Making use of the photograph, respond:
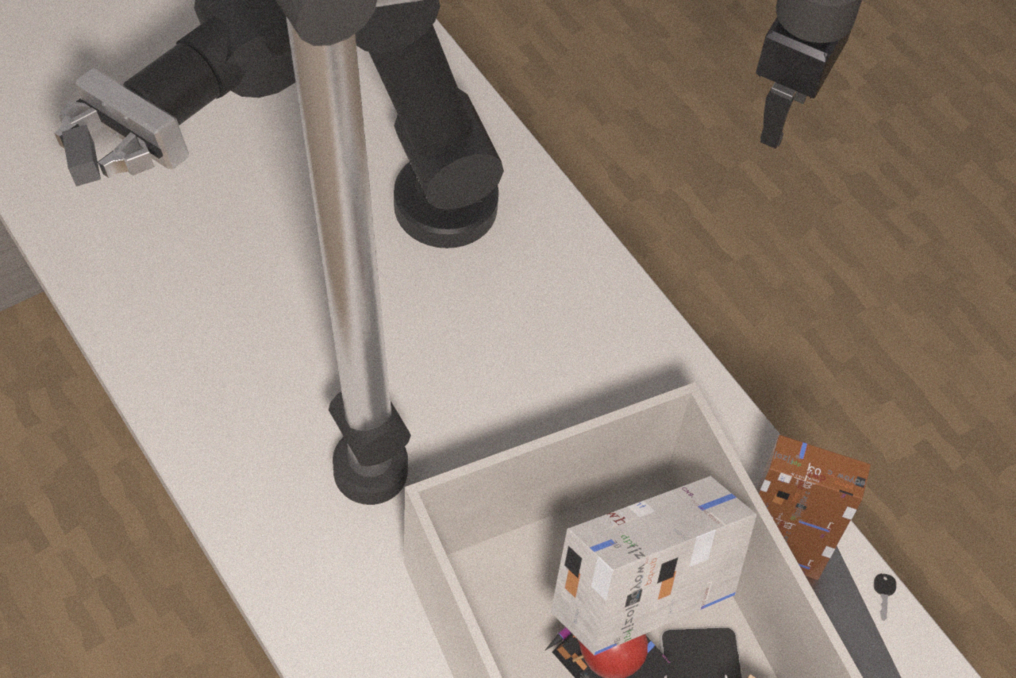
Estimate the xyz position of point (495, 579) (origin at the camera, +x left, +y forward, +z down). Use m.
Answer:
(0.012, 1.640, 0.240)

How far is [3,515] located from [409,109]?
1.108 metres

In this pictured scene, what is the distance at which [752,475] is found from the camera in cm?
172.3

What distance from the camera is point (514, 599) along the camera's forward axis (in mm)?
1631

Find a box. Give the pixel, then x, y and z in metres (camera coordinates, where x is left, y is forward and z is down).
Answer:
[811,498], at (-0.283, 1.535, 0.149)

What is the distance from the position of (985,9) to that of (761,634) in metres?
1.849

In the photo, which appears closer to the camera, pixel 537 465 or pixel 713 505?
pixel 713 505

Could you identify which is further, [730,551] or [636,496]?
[636,496]

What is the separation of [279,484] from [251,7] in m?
0.480

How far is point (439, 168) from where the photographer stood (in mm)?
1732

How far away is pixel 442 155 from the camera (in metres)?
1.735

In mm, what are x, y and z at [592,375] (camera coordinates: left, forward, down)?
(-91, 1776, 40)

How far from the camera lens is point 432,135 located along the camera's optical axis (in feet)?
5.591

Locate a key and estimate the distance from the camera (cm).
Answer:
[884, 591], 166.0 cm

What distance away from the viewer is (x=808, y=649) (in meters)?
1.505

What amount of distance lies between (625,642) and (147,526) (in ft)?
3.813

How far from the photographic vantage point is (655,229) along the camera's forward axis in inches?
108.91

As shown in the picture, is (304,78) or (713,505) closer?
(304,78)

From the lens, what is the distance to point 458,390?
5.762 feet
